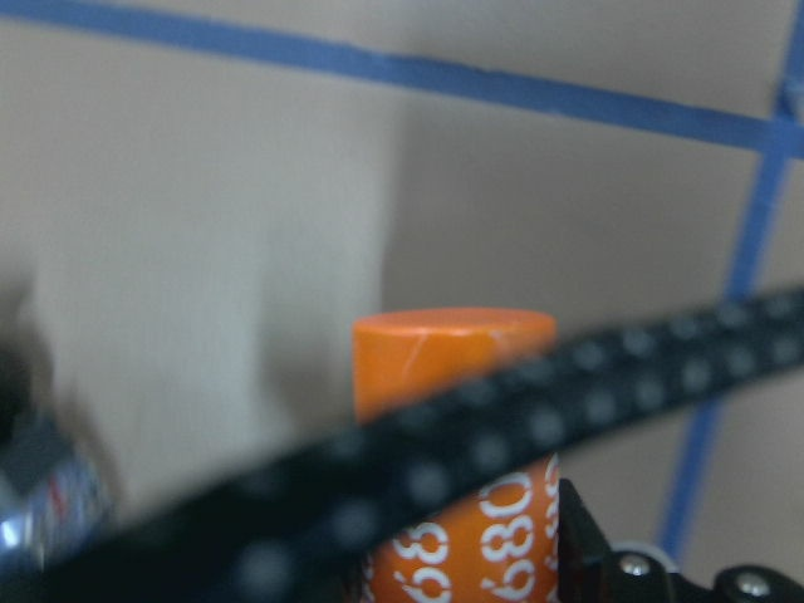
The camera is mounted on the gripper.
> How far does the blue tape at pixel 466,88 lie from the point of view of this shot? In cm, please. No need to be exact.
17 centimeters.
